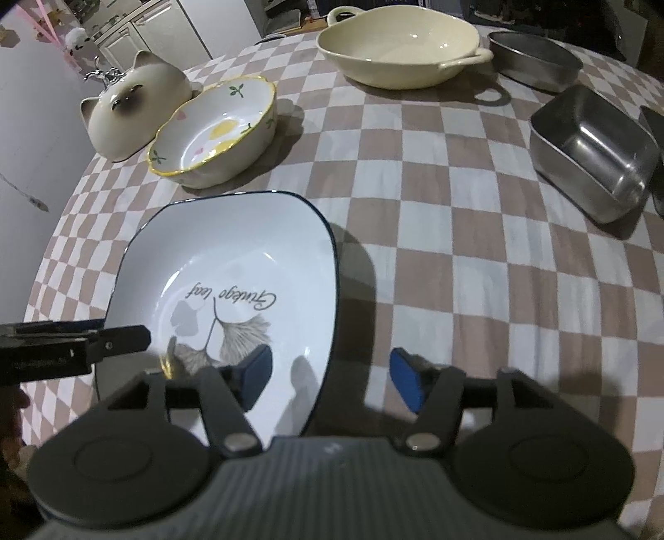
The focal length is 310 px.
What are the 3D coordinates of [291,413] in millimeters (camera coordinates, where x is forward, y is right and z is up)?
(160, -22, -73)

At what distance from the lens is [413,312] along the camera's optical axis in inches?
6.65

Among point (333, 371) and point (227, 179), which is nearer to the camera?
point (333, 371)

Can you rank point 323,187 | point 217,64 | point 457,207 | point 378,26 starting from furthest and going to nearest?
point 217,64, point 378,26, point 323,187, point 457,207

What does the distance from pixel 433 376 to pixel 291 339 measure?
0.10 meters

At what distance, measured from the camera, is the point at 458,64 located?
21.0cm

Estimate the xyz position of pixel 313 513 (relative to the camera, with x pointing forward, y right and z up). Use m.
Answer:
(0.039, -0.003, -0.036)

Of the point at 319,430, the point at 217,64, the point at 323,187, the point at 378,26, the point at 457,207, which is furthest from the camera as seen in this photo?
the point at 217,64

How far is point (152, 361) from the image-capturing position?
0.20m

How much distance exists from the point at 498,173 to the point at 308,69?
0.842ft

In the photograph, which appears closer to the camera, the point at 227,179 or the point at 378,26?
the point at 227,179

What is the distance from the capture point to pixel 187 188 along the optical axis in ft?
0.86

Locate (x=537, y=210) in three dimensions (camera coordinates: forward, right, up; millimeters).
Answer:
(173, 141, 49)

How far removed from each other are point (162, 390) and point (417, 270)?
0.15m

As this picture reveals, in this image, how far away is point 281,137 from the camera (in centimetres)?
25.9

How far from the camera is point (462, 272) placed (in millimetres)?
172

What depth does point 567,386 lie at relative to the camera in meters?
0.13

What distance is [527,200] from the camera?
0.582ft

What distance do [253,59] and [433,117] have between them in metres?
0.31

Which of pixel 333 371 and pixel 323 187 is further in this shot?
pixel 323 187

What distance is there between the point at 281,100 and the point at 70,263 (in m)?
0.33

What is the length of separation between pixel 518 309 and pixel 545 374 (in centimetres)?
4.1

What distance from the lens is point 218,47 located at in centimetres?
158.5
